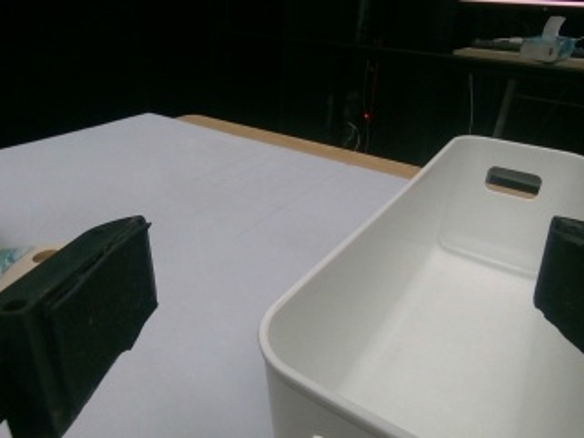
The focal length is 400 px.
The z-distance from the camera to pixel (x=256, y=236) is 35.8 centimeters.
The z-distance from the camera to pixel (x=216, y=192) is 43.4 centimeters.
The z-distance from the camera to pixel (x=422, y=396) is 21.4 centimeters.
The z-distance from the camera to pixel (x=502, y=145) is 30.5 centimeters.
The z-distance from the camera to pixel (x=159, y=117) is 68.7 centimeters.
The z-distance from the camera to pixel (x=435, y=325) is 26.1 centimeters.
